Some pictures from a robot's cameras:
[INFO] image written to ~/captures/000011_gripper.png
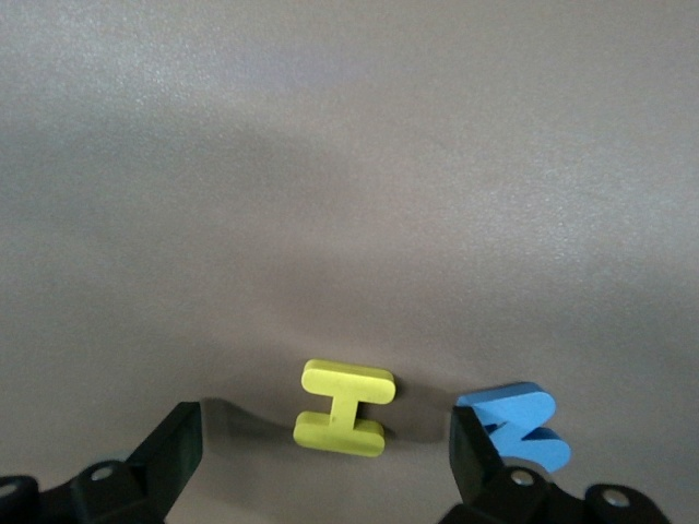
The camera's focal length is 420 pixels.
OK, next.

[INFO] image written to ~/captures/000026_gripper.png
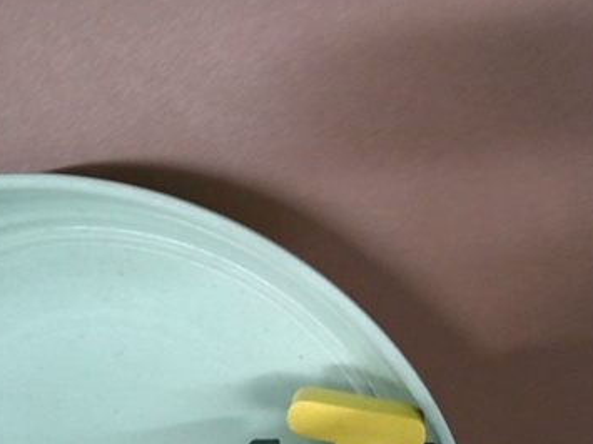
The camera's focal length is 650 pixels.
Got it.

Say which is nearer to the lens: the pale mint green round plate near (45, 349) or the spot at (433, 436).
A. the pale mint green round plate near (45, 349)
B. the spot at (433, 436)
B.

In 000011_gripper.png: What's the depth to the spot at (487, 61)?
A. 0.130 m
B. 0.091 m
A.

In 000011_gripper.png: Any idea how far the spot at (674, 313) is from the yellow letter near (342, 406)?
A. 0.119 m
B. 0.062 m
A.

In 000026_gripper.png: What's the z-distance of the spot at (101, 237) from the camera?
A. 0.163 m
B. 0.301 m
A.

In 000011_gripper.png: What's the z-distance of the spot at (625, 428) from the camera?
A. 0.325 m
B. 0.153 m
B.

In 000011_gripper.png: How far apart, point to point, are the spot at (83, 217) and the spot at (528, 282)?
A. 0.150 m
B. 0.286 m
A.

